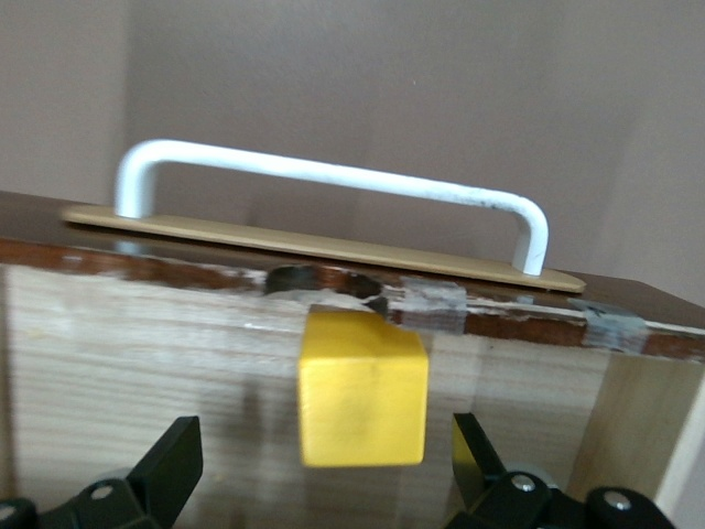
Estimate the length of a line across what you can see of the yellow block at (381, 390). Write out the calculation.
True size ≈ 4.7 cm
Edge pixels: (296, 385), (427, 393)
Size in the image = √((427 − 296)² + (393 − 385)²) = 131 px
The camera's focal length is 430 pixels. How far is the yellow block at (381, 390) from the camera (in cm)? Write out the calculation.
Depth = focal length × true size / size in the image = 430 × 4.7 / 131 = 15.4 cm
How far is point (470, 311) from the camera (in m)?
0.134
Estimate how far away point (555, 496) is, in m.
0.104
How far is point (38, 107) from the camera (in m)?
0.283
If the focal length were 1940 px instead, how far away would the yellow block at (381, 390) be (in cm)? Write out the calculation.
Depth = focal length × true size / size in the image = 1940 × 4.7 / 131 = 69.6 cm
